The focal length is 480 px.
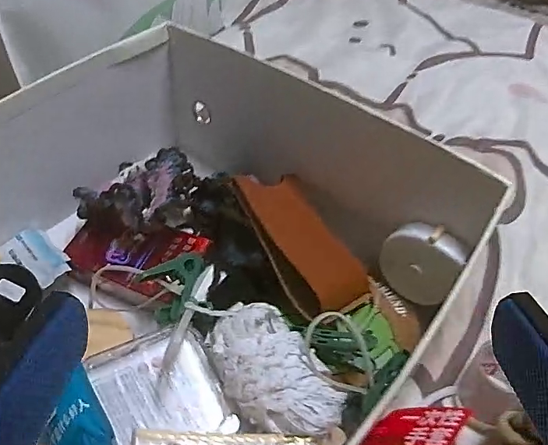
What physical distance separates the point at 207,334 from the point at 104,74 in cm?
18.5

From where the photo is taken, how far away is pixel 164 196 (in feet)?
0.982

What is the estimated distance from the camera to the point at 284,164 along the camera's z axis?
0.324m

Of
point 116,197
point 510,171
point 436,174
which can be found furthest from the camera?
point 510,171

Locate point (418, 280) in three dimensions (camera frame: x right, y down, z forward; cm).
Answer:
(8.5, 3.6, 27.6)

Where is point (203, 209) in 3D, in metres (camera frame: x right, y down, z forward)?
(-0.049, -0.009, 0.328)

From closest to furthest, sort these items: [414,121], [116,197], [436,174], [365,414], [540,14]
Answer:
[365,414] < [436,174] < [116,197] < [414,121] < [540,14]

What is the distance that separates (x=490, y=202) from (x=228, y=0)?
1.576 feet

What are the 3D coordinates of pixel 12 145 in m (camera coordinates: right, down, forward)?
(-0.168, -0.044, 0.272)

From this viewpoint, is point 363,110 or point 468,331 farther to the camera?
point 468,331

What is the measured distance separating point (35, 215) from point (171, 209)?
11.5 centimetres

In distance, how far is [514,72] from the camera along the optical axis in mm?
477

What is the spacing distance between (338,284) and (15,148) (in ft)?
0.712

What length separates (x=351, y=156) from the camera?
11.09 inches

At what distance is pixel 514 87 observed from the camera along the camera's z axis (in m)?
0.460

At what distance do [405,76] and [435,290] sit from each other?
0.902ft

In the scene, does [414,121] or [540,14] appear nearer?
[414,121]

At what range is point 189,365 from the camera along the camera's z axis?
0.248m

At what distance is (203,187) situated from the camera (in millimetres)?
326

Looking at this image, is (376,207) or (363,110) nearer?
(363,110)

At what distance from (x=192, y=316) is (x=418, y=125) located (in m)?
0.278

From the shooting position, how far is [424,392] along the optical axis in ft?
0.849

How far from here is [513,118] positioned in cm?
42.7
